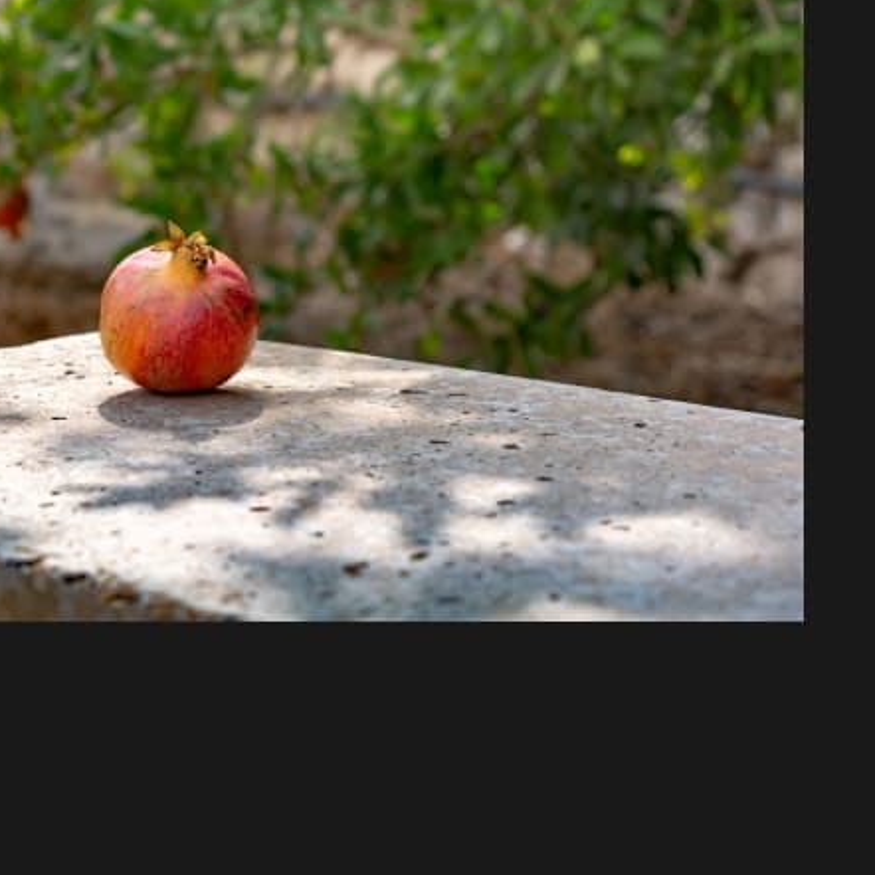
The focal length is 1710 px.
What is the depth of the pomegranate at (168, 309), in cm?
235.4
